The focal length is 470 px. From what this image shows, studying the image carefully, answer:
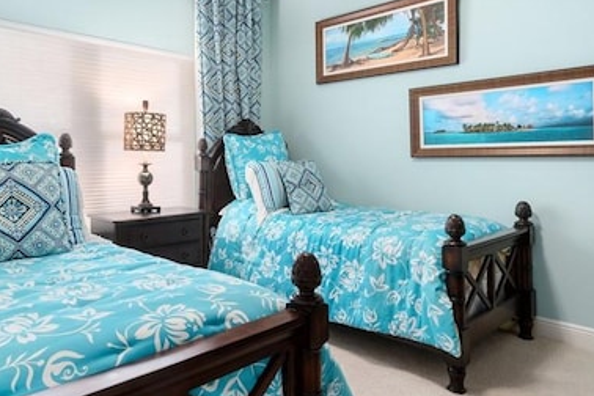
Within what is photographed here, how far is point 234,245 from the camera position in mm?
3274

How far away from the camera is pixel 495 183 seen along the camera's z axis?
3.32 m

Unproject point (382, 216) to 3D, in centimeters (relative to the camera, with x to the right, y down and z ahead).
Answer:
(55, 11, 320)

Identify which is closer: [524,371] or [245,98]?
[524,371]

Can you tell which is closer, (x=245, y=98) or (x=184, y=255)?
(x=184, y=255)

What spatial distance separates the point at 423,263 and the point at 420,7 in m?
2.05

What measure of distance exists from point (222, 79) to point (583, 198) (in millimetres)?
2677

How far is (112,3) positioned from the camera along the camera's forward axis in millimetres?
3190

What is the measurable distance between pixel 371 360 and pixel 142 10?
2.91 m

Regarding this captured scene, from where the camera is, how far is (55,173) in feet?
6.48

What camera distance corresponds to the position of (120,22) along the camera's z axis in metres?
3.25

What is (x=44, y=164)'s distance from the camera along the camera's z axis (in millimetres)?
1964

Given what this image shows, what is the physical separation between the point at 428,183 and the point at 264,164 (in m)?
1.22

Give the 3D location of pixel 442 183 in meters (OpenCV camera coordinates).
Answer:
(1.02, -0.12, 3.53)

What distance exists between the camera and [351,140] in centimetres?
401

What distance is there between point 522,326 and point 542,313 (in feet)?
0.62

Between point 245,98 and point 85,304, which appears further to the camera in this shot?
point 245,98

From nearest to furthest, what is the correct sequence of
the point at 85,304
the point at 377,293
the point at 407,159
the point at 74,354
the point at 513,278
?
the point at 74,354 → the point at 85,304 → the point at 377,293 → the point at 513,278 → the point at 407,159

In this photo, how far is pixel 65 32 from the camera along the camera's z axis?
2925 mm

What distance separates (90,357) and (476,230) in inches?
91.1

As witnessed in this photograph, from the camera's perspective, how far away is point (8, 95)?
2.71 metres

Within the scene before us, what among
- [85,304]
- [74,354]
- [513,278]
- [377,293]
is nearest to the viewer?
[74,354]

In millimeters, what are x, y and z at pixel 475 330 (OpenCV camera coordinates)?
(898, 676, 2601)
